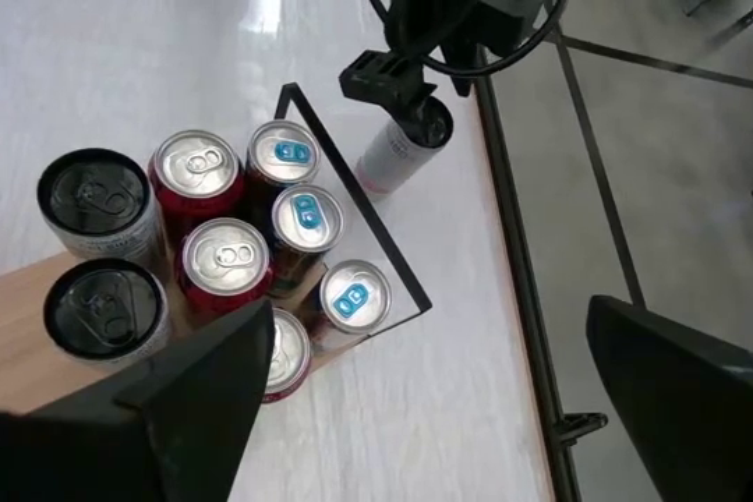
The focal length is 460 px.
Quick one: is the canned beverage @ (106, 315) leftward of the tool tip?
Yes
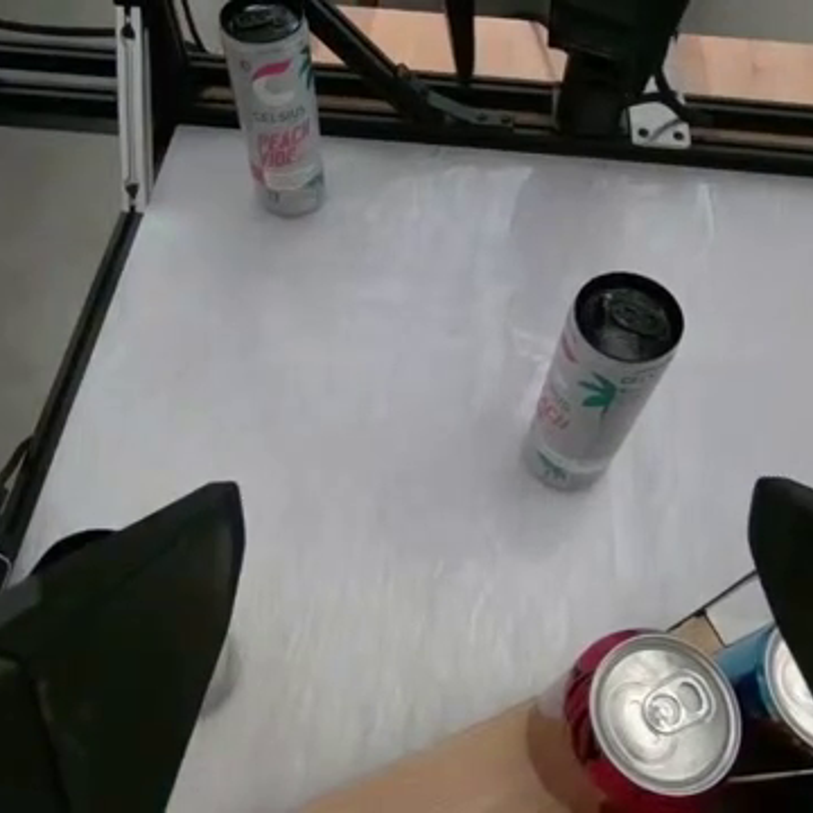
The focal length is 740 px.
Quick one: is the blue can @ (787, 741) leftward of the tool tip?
No
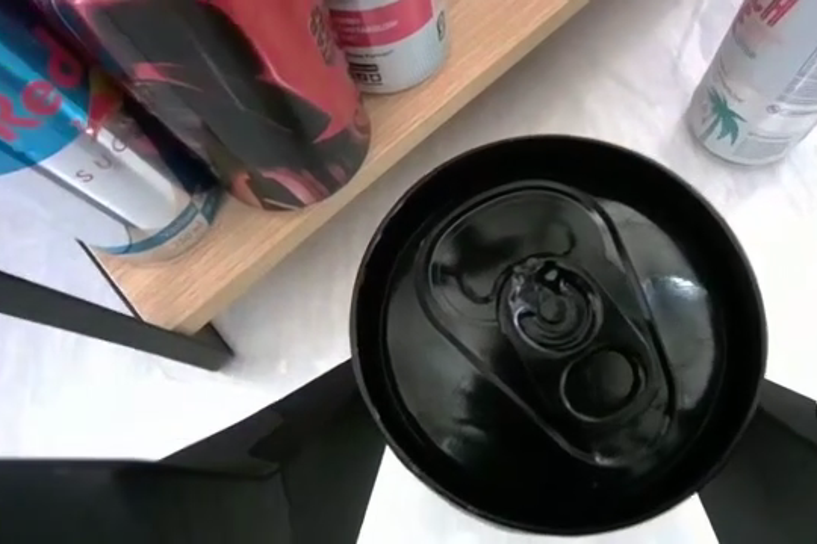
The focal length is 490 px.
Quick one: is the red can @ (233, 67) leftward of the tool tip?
Yes
